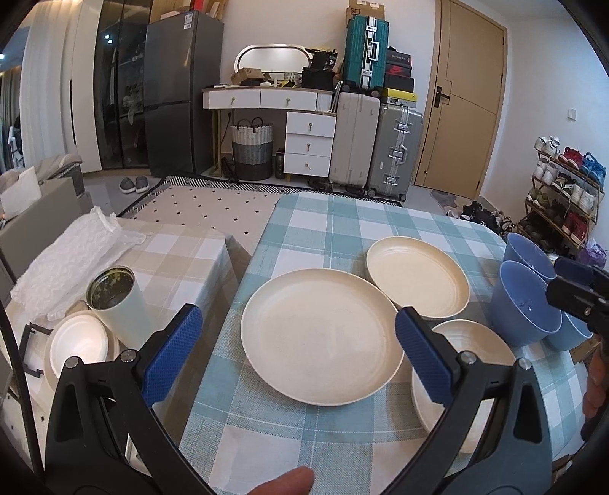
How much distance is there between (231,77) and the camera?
1.825 m

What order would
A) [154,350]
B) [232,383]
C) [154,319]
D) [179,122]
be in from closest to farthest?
1. [154,350]
2. [232,383]
3. [154,319]
4. [179,122]

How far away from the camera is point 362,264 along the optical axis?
468 millimetres

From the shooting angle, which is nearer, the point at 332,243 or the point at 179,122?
the point at 332,243

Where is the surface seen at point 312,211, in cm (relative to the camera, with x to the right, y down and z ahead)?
(3.8, -6.6, 63.0)

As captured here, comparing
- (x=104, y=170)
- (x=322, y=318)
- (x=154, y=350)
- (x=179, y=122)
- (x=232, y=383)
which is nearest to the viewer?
(x=154, y=350)

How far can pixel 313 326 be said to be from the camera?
0.332 meters

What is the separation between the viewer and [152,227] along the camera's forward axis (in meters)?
0.670

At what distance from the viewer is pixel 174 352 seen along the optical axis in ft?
0.243

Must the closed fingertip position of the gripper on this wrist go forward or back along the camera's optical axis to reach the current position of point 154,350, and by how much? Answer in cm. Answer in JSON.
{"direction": "back", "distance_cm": 6.5}

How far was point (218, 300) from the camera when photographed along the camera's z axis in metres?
0.596

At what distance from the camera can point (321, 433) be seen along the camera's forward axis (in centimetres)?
19.7

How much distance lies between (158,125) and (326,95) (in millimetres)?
1600

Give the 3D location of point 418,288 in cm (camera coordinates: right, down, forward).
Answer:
(23.8, 10.3, 40.8)

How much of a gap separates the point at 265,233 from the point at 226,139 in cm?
206.8

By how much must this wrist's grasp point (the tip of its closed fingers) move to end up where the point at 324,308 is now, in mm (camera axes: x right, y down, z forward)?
(43, 80, 227)

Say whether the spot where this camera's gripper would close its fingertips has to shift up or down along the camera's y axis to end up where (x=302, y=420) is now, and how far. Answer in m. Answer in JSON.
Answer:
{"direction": "down", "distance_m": 0.185}

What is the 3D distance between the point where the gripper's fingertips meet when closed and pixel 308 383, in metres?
0.193

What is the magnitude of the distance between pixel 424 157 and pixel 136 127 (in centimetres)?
323.5

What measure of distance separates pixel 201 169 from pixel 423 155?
2.367 metres

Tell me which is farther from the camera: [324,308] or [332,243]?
[332,243]

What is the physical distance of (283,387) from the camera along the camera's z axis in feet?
0.783

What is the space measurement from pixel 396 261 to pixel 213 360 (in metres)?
0.403

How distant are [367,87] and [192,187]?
180.5 cm

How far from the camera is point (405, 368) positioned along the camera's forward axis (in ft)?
0.893

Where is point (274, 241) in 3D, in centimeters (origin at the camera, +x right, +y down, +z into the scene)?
(-5.2, 1.1, 50.8)
